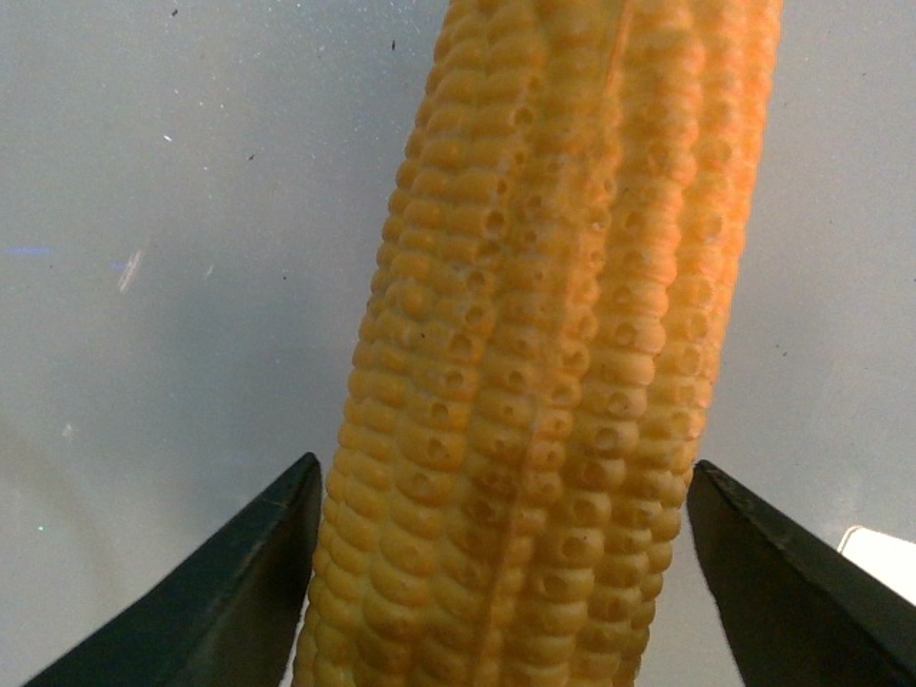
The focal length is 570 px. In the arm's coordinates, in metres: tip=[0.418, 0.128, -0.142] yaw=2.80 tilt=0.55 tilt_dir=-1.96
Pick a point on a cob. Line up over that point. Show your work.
Cob: pixel (544, 358)
Where the gripper would land: (503, 477)
Error right in the image ≈ 0.000 m
Error up in the image ≈ 0.021 m
Image right, in the arm's axes = (cos(yaw), sin(yaw)) = (cos(2.80), sin(2.80)) = (-0.942, 0.335)
Image up, in the arm's axes = (-sin(yaw), cos(yaw)) = (-0.335, -0.942)
Move = error right * image right + error up * image up = 0.000 * (-0.942, 0.335) + 0.021 * (-0.335, -0.942) = (-0.007, -0.020) m
New position = tip + move = (0.418, 0.128) + (-0.007, -0.020) = (0.411, 0.108) m
Length of the move = sqrt((-0.007)^2 + (-0.020)^2) = 0.021 m
Already lined up (within 0.02 m)? 0.021 >= 0.02, so no
